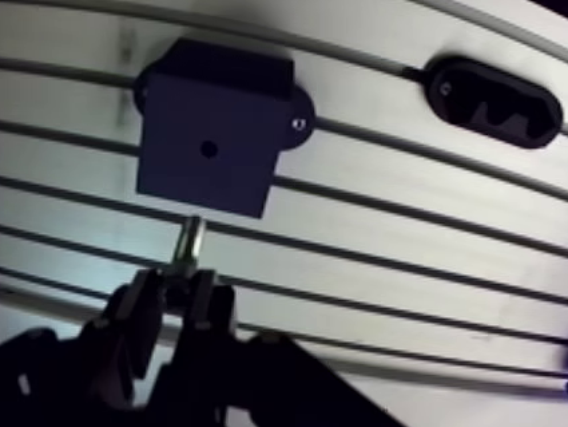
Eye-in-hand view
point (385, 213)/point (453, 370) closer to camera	point (385, 213)
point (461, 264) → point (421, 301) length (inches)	2
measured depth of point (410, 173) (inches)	14
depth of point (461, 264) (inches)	16
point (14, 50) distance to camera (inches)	12
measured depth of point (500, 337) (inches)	18
